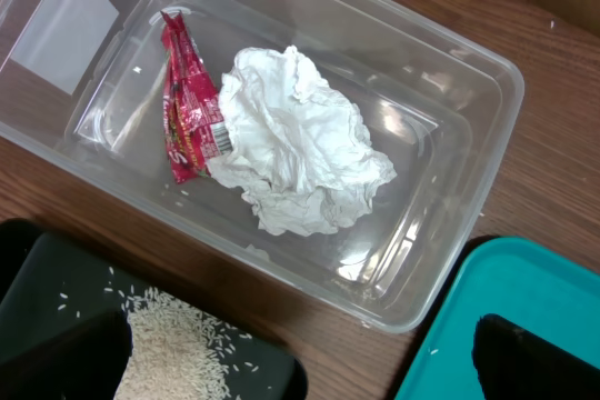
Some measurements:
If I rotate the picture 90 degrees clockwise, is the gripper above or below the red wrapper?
Below
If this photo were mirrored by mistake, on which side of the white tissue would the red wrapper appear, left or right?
Right
